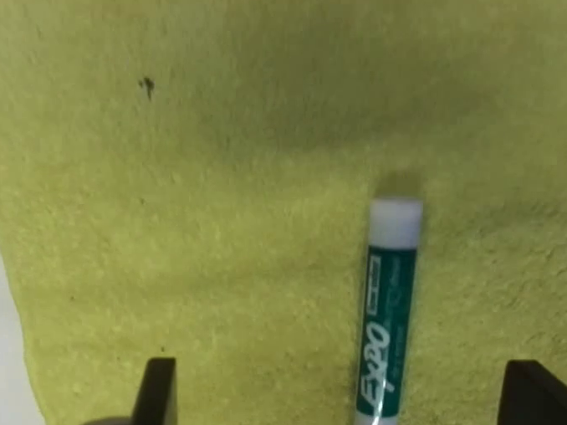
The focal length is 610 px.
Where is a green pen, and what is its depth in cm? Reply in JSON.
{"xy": [395, 211], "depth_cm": 22.5}
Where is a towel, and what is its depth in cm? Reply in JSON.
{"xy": [194, 123], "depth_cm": 23.1}
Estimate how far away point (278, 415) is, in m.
0.260
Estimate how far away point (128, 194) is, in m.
0.242
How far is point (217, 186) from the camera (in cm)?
23.6
